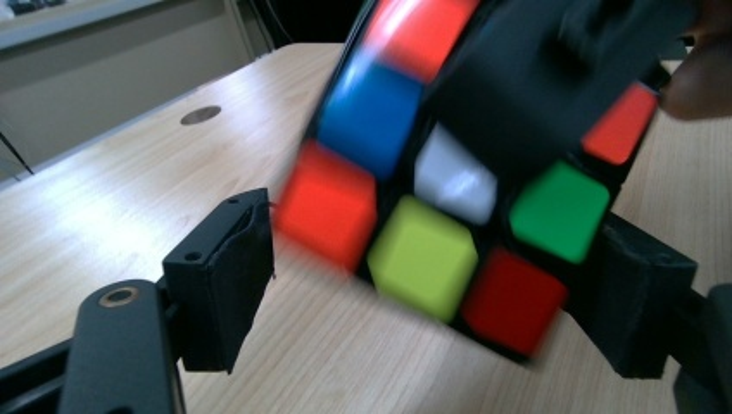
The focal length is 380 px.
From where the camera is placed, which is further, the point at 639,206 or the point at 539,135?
the point at 639,206

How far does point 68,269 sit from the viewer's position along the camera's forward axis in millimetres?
256

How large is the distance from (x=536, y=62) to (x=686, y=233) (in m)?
0.19

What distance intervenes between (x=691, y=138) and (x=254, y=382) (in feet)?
1.00

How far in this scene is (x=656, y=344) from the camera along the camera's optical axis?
0.07 m

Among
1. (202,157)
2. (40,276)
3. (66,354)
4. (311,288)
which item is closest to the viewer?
(66,354)

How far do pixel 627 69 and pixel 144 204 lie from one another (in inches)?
13.09

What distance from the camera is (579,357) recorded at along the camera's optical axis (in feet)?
0.49

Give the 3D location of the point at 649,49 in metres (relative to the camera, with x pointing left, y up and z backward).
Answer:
(-0.047, 0.026, -0.061)

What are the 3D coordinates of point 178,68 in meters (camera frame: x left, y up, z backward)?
(0.795, 0.594, -1.596)

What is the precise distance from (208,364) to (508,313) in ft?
0.23

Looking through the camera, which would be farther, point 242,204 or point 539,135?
point 242,204

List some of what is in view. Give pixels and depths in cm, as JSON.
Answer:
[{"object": "cube", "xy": [449, 173], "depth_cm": 8.4}]

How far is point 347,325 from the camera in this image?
18.2 cm

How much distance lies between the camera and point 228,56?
177.3cm

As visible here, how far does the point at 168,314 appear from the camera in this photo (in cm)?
6.7

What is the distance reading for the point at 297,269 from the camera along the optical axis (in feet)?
0.71

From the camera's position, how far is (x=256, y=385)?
0.544ft
